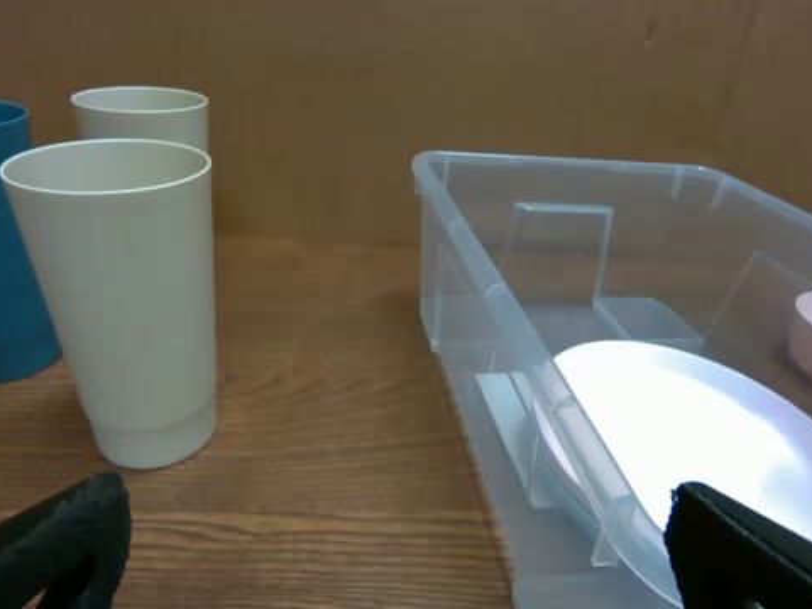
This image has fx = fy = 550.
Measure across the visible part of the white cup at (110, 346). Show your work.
Physical span ≈ 17.6 cm
Edge pixels: (104, 141), (114, 462)
Apparent span = √((114 - 104)² + (462 - 141)²) = 321 px
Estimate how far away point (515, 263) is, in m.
0.490
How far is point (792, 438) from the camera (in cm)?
33.5
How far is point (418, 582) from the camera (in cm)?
26.5
